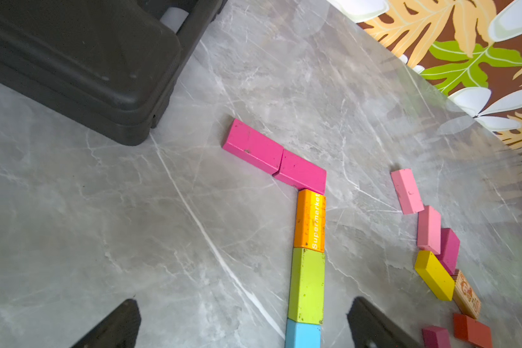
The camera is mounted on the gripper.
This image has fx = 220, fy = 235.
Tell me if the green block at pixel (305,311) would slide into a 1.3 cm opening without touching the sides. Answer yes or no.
no
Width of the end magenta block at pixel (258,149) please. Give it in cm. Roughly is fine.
Around 3 cm across.
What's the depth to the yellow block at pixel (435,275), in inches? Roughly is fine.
Roughly 11 in.
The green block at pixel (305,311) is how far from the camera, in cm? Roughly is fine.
20 cm from the camera.
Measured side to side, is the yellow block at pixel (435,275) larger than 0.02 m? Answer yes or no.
yes
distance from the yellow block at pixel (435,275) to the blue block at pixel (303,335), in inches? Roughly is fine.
~9 in
